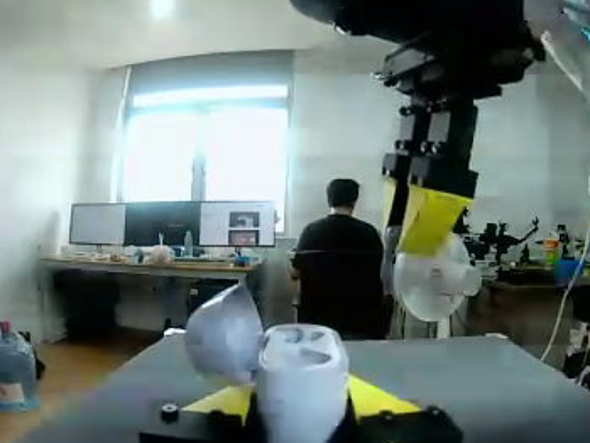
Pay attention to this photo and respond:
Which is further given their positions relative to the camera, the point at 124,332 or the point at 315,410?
the point at 124,332

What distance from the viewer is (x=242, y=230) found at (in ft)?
8.204

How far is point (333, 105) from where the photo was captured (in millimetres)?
2868

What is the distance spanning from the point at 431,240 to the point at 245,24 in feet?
9.383

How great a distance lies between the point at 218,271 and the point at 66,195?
5.705 feet

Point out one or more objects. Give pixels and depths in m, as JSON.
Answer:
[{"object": "lavender earbud case", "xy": [301, 389], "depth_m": 0.089}]

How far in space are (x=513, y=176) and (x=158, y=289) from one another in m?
3.179

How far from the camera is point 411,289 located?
1121mm

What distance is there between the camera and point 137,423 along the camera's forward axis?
1.024 feet

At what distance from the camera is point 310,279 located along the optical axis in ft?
5.892

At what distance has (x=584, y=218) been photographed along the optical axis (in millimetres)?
2459

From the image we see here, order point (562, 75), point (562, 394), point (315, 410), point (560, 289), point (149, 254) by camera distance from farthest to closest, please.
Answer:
point (562, 75) → point (149, 254) → point (560, 289) → point (562, 394) → point (315, 410)

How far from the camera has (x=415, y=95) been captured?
190mm

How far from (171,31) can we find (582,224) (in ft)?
12.900

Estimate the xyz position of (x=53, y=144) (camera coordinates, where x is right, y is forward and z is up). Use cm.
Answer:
(-202.5, 244.3, 67.9)

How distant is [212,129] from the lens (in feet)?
9.869

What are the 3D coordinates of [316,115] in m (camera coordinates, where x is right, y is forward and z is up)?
(0.181, 2.881, 0.884)

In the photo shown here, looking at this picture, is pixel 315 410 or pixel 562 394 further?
pixel 562 394
